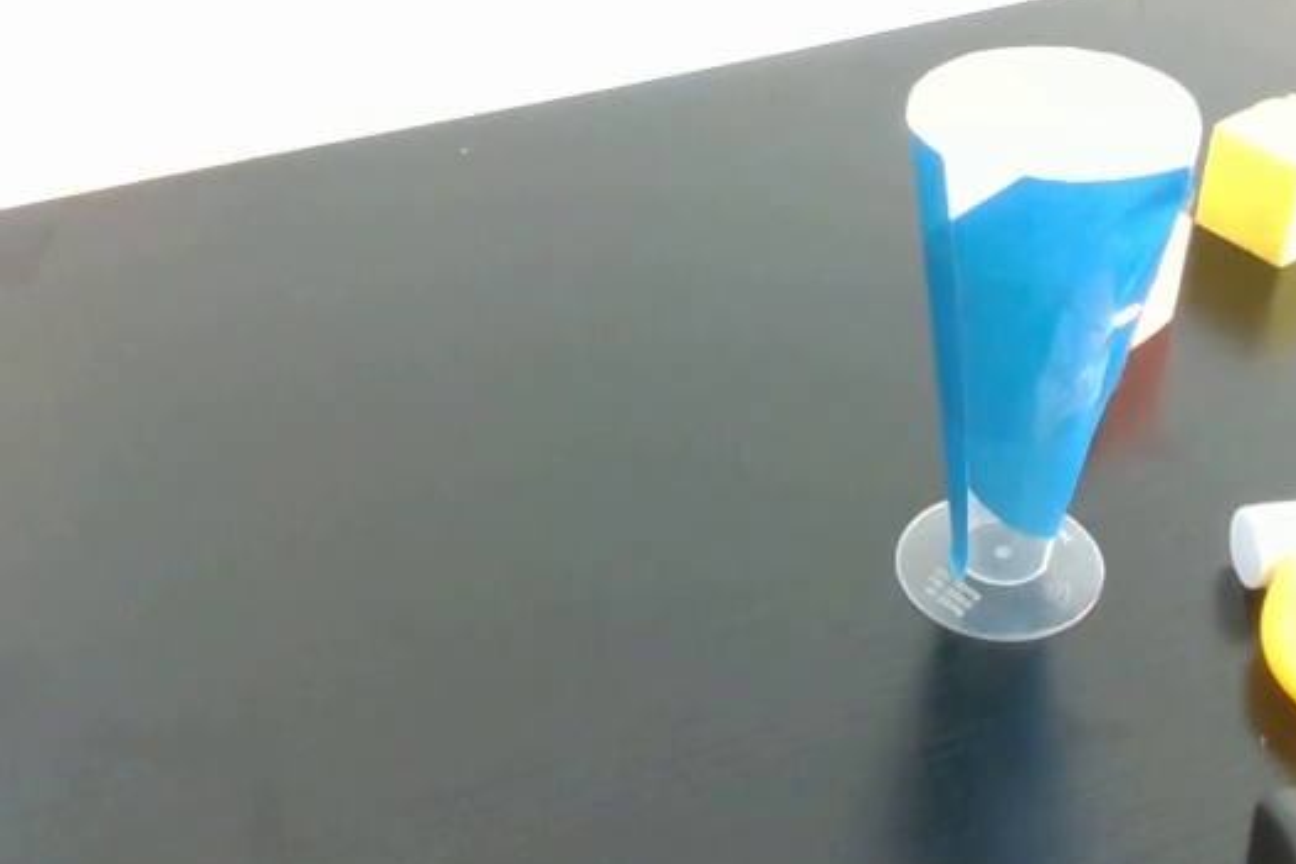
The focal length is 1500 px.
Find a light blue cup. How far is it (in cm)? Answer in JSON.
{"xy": [1055, 154], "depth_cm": 29.2}
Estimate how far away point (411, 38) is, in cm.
58.5
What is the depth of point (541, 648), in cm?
36.5
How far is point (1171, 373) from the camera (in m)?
0.448
